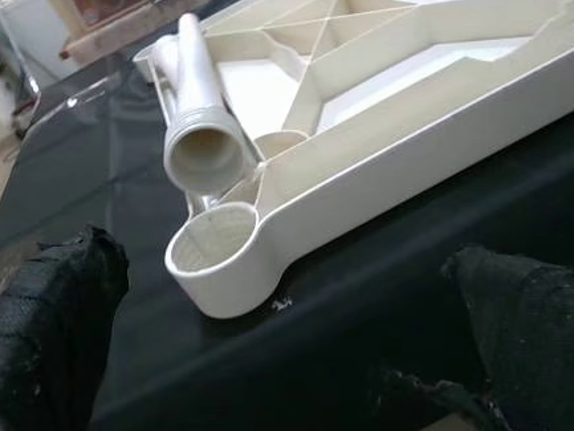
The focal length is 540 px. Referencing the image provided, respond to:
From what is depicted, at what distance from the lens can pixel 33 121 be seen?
786 mm

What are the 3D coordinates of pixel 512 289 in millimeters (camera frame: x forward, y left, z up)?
(87, -35, -12)

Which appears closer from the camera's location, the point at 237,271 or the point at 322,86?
the point at 237,271

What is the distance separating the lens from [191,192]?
32.2 cm

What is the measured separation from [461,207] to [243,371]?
0.136m

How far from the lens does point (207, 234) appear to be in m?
0.299

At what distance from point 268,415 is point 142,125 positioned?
0.396m

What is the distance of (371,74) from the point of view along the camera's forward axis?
44.1 centimetres

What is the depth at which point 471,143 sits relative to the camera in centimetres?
28.7

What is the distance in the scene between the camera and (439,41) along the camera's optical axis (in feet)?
1.430

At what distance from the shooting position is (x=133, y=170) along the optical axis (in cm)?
49.7

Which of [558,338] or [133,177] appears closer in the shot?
[558,338]

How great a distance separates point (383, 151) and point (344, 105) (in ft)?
0.494

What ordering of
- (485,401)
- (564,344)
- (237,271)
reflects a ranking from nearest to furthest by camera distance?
(564,344), (485,401), (237,271)

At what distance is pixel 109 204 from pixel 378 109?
25.2 centimetres

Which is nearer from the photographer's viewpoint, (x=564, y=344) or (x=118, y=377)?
(x=564, y=344)

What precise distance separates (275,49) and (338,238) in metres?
0.321

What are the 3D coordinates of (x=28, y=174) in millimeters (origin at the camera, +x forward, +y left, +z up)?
(609, 299, 47)

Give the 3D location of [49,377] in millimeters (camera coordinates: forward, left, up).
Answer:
(70, 31, -21)

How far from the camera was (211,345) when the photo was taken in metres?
0.277

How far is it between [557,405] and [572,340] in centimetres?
1.0

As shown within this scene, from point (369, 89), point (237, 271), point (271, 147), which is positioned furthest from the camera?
point (369, 89)

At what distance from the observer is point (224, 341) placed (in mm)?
275
